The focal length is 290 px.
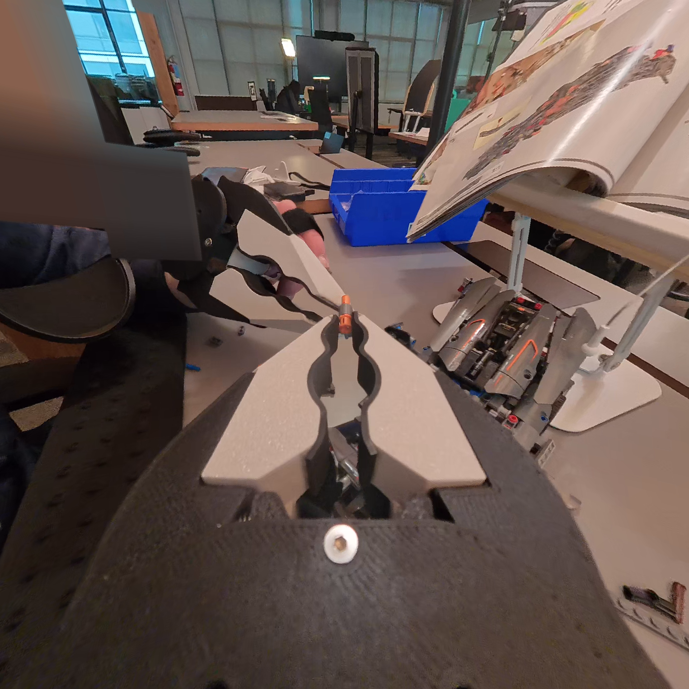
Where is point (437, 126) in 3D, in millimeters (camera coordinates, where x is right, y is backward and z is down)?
(305, -946, -714)

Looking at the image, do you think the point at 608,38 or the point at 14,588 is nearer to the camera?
the point at 14,588

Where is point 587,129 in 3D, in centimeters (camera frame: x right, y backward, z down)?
(18.0, -21.5, -16.0)

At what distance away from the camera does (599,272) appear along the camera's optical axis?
66.81 inches

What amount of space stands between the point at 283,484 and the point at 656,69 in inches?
14.38

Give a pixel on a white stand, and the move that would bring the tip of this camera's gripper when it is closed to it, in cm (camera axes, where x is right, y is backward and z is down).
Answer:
[611, 399], offset (27.9, -15.0, 7.2)

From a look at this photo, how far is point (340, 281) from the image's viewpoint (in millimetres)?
484

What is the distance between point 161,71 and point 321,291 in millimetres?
5189

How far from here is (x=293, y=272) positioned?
18.3cm

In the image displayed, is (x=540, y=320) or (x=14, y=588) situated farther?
(x=540, y=320)

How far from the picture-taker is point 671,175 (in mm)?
200

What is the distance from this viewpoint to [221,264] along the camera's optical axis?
211 millimetres

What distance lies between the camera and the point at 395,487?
70mm

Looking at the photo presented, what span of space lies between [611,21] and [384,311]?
0.349 metres

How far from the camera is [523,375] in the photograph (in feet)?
0.750

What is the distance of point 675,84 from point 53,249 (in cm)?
54.7

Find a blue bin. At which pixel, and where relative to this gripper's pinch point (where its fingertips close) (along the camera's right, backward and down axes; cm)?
(373,209), offset (5.2, -38.2, -23.6)

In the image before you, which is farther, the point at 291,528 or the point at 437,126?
the point at 437,126

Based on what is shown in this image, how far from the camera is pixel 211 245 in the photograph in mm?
201
